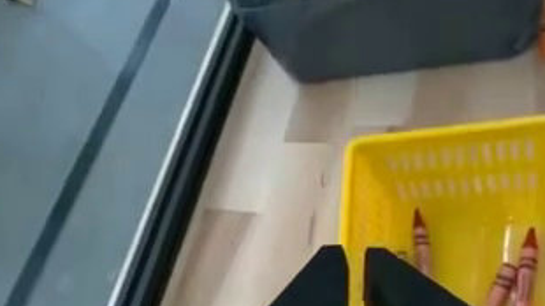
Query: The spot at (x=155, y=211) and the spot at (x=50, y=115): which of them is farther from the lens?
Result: Comparing the spot at (x=50, y=115) and the spot at (x=155, y=211), the more distant object is the spot at (x=50, y=115).
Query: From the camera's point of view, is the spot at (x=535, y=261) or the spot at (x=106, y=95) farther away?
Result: Between the spot at (x=535, y=261) and the spot at (x=106, y=95), the one that lies farther from the camera is the spot at (x=106, y=95).
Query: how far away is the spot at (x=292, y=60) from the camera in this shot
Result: The depth of the spot at (x=292, y=60) is 41 centimeters.
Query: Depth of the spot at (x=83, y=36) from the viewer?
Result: By my estimate, the spot at (x=83, y=36) is 216 centimeters from the camera.
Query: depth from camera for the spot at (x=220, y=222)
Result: The spot at (x=220, y=222) lies at roughly 38 centimeters from the camera.
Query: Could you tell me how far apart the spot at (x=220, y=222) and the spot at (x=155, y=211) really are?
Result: The vector from the spot at (x=220, y=222) to the spot at (x=155, y=211) has a length of 4 centimeters.
